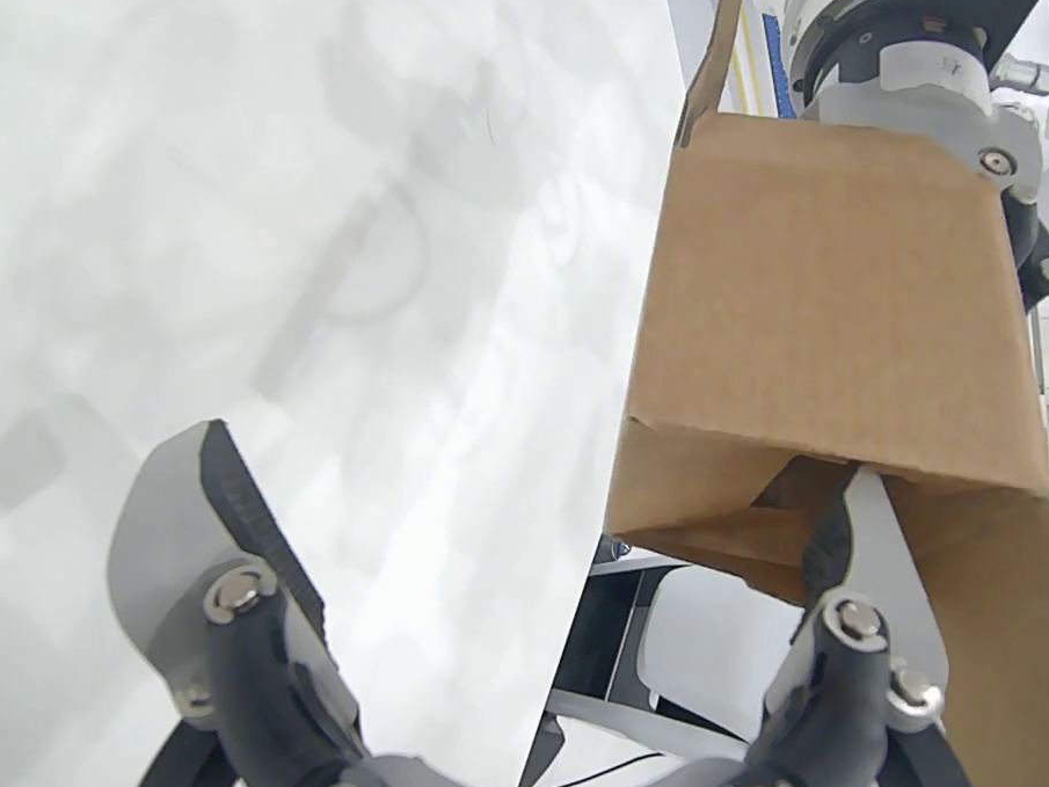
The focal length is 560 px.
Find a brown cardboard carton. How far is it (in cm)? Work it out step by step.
Location: (831, 306)
Edge pixels: (621, 433), (1036, 397)
Size in the image = √((1036 - 621)² + (433 - 397)²) = 417 px
Real size ≈ 7.8 cm
Distance from the camera = focal length × real size / size in the image = 560 × 7.8 / 417 = 10.5 cm
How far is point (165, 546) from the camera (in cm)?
8.5
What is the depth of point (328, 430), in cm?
23.1
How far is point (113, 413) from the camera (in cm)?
16.2
